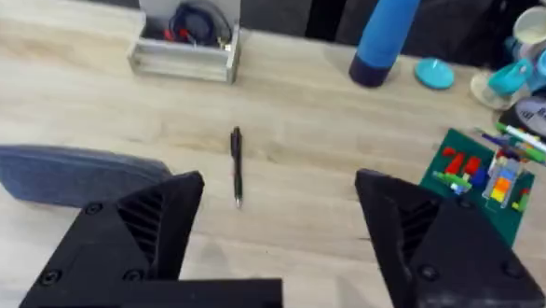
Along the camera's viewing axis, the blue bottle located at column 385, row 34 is 561 mm out.
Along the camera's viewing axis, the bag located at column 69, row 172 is 422 mm out.
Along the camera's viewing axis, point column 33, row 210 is 473 mm out.
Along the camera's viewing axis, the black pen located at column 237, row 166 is 534 mm out.
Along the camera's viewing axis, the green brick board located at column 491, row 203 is 478 mm out.
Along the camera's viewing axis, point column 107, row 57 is 636 mm out.
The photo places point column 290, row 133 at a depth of 585 mm.
